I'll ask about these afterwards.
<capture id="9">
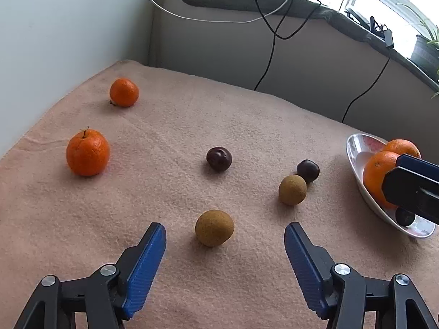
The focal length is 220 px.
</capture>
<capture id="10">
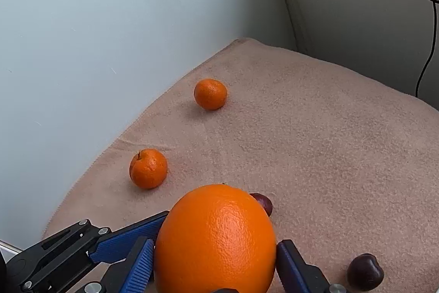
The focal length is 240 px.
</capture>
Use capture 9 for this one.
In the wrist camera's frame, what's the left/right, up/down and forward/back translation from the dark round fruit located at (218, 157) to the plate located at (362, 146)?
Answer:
right: 204 millimeters; up: 23 millimeters; forward: 76 millimeters
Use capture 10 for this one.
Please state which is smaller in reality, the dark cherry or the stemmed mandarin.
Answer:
the dark cherry
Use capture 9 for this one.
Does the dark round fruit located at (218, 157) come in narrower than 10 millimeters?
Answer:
no
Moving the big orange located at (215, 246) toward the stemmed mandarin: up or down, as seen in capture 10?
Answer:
up
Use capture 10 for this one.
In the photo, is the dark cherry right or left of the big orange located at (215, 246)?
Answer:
right
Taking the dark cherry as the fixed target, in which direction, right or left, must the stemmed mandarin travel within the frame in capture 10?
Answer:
right
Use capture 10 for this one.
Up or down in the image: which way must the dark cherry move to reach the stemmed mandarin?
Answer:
up
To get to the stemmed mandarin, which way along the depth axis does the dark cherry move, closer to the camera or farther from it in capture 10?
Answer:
farther
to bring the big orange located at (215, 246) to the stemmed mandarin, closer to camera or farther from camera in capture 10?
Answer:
farther
